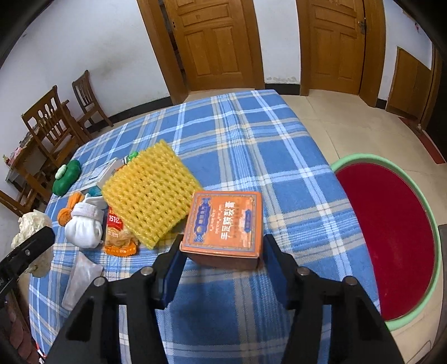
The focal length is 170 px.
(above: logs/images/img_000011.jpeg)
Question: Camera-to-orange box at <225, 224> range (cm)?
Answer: 10.4 cm

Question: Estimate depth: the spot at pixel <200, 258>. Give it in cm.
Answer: 10.8 cm

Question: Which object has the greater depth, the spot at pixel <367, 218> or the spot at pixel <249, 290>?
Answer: The spot at pixel <367, 218>

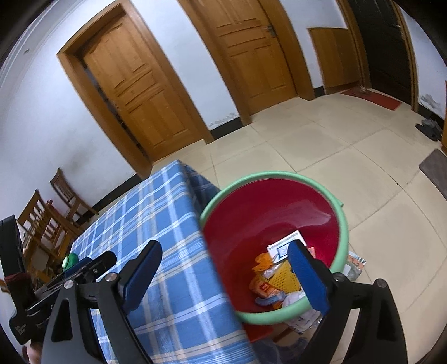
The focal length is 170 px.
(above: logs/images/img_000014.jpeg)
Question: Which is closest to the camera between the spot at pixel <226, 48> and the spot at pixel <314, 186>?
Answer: The spot at pixel <314, 186>

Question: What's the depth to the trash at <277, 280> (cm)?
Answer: 35.8 cm

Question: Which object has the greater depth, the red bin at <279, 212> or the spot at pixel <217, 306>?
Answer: The red bin at <279, 212>

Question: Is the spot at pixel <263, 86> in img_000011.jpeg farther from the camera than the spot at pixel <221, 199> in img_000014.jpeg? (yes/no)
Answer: Yes

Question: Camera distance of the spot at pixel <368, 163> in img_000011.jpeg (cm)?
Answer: 19.3 cm

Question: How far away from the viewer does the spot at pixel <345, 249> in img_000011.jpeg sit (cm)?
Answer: 11.4 cm

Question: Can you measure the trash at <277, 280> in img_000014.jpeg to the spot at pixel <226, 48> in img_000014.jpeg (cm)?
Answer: 200.0 cm

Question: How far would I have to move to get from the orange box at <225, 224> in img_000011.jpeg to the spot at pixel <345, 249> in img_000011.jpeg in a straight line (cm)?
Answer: 10.6 cm

